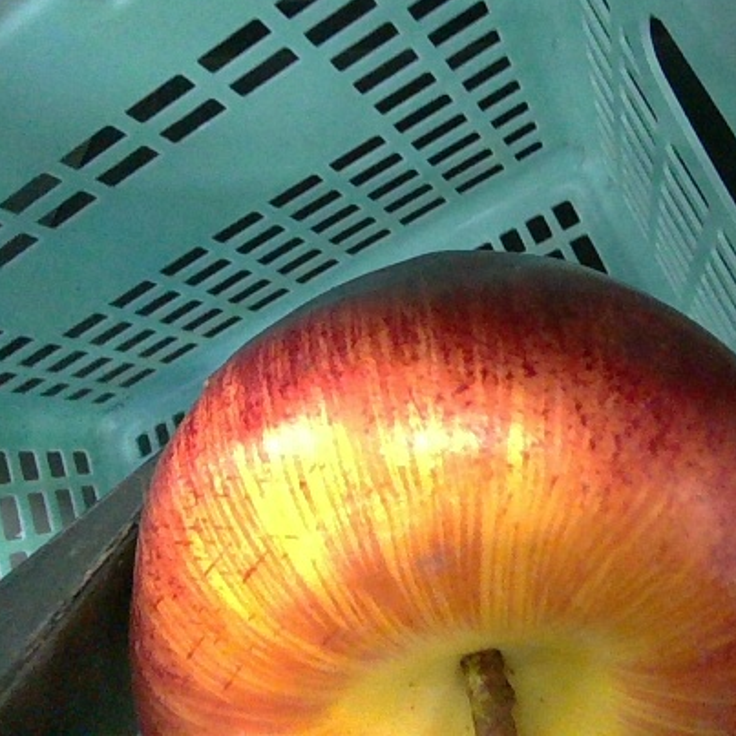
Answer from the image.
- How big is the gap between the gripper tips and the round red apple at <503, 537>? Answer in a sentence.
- The distance separating the round red apple at <503, 537> from the fingertips is 41 millimeters.
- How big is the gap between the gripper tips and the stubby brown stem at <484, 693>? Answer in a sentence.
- The distance separating the stubby brown stem at <484, 693> from the fingertips is 37 millimeters.
